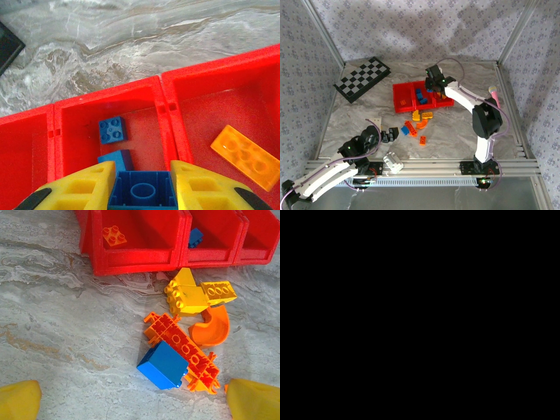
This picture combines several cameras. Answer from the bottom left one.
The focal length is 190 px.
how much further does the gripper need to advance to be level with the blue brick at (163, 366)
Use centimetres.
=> The blue brick at (163, 366) is 8.1 centimetres ahead.
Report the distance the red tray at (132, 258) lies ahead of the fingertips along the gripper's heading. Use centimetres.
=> I'd say 16.5 centimetres.
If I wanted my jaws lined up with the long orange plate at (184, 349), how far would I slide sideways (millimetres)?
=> I'd say 62 millimetres to the right.
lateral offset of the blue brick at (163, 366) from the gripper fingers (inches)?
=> 1.2 inches to the right to line up with the blue brick at (163, 366).
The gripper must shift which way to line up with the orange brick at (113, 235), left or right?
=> Looks like left.
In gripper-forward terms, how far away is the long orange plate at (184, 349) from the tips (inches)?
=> Estimated 4.6 inches.
